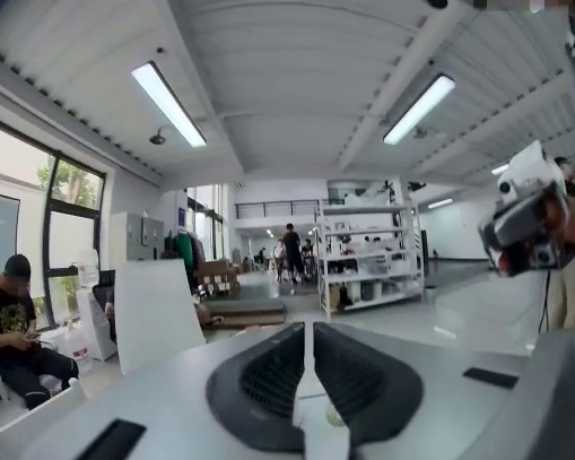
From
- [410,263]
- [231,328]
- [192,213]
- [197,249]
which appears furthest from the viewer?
[192,213]

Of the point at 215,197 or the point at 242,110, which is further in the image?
the point at 215,197

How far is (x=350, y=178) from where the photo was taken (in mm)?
3430

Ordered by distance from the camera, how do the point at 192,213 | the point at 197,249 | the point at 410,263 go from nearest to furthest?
the point at 410,263 → the point at 197,249 → the point at 192,213

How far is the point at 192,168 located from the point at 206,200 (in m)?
2.48

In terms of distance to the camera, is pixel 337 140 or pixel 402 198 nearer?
pixel 337 140

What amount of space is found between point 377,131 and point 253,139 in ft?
6.47

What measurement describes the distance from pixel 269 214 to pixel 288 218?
651mm

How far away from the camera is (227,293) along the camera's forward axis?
12.140ft

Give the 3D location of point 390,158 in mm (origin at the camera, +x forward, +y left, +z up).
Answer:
(3120, -2143, 1549)

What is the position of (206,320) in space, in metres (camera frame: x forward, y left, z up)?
(2.351, 1.294, -1.387)

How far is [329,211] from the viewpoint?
9.915 feet

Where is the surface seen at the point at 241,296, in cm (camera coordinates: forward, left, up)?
(363.5, 106.0, -148.8)

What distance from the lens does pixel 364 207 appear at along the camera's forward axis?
113.79 inches

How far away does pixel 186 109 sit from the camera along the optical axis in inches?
67.66

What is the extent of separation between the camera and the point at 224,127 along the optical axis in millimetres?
1986

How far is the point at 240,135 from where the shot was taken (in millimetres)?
2404

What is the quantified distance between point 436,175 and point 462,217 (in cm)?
239.8

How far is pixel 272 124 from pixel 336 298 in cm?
299.3

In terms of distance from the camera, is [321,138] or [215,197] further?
[215,197]

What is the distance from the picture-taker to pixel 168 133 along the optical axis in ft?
6.83

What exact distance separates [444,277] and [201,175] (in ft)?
21.83

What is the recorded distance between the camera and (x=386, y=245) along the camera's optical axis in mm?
2999
